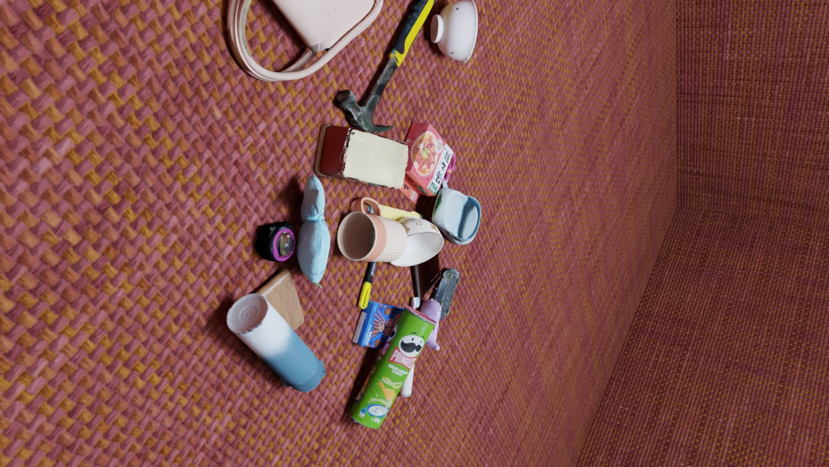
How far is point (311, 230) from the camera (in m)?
0.89
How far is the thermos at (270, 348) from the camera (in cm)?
89.9
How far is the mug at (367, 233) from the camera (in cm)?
104.7
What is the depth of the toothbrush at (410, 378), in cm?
127.1
